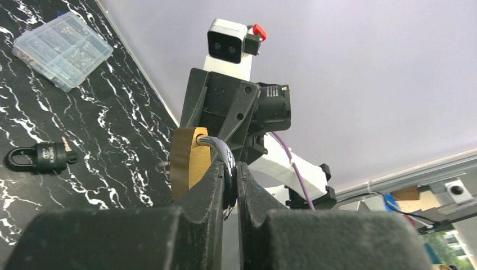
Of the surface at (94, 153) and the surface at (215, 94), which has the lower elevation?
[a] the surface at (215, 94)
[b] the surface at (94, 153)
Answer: b
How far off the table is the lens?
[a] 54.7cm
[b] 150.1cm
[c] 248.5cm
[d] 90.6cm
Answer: a
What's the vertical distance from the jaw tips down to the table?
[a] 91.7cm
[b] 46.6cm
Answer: b
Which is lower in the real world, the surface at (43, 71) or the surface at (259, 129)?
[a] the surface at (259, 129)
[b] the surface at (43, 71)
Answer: b
